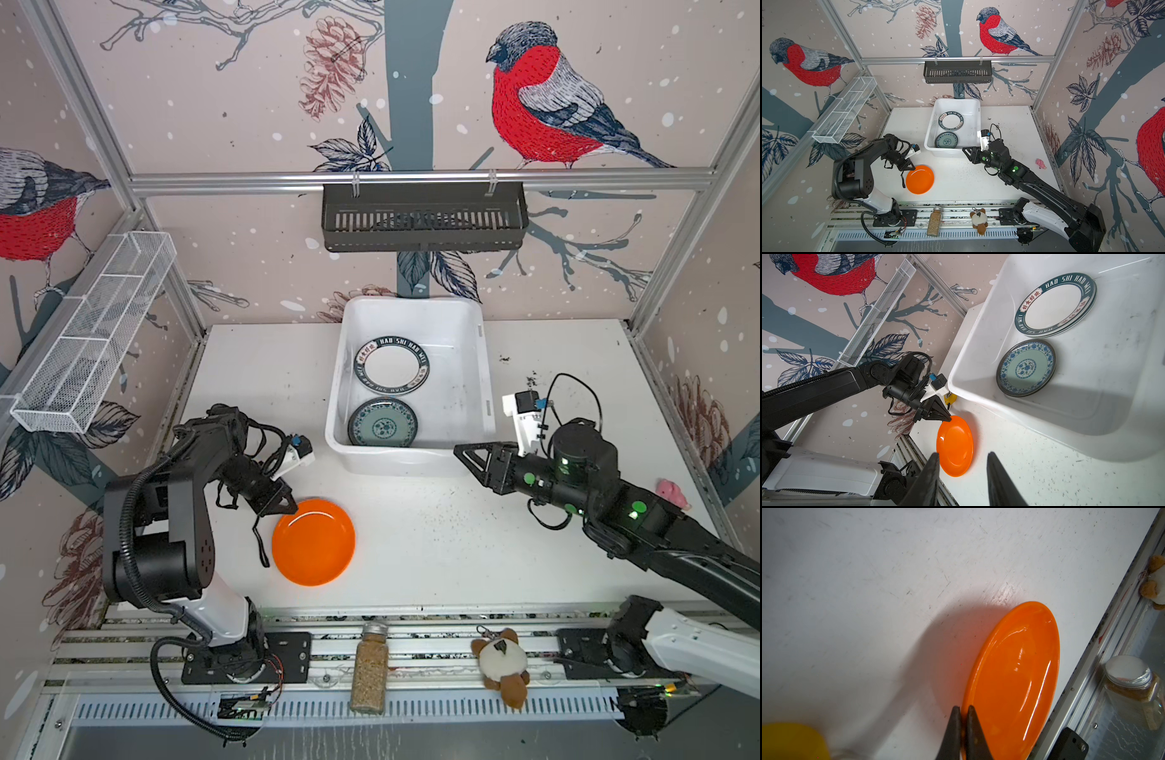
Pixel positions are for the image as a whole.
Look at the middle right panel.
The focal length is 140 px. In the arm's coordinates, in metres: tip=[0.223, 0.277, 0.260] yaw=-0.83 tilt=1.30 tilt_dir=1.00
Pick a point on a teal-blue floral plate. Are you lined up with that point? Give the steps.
Teal-blue floral plate: pixel (1026, 367)
Going straight down, the gripper lands at: (1066, 489)
Error right in the image ≈ 0.017 m, ignoring height (the point only appears left of the landing spot because of the viewpoint)
Error up in the image ≈ 0.236 m
Image right, in the arm's axes = (cos(yaw), sin(yaw)) = (cos(-0.83), sin(-0.83)) = (0.675, -0.738)
Image up, in the arm's axes = (-sin(yaw), cos(yaw)) = (0.738, 0.675)
Move = error right · image right + error up · image up = 0.017 · (0.675, -0.738) + 0.236 · (0.738, 0.675) = (0.186, 0.147) m
Goal = tip + move = (0.223, 0.277) + (0.186, 0.147) = (0.409, 0.424) m
Distance to move = √(0.186² + 0.147²) = 0.237 m
Lined up (within 0.02 m)? 0.237 ≥ 0.02, so no
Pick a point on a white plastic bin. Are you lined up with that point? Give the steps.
White plastic bin: pixel (980, 341)
Going straight down, the gripper lands at: (1066, 489)
Error right in the image ≈ -0.044 m
Error up in the image ≈ 0.297 m
Image right, in the arm's axes = (cos(yaw), sin(yaw)) = (cos(-0.83), sin(-0.83)) = (0.675, -0.738)
Image up, in the arm's axes = (-sin(yaw), cos(yaw)) = (0.738, 0.675)
Move = error right · image right + error up · image up = -0.044 · (0.675, -0.738) + 0.297 · (0.738, 0.675) = (0.189, 0.233) m
Goal = tip + move = (0.223, 0.277) + (0.189, 0.233) = (0.412, 0.510) m
Distance to move = √(0.189² + 0.233²) = 0.300 m
Lined up (within 0.02 m)? 0.300 ≥ 0.02, so no
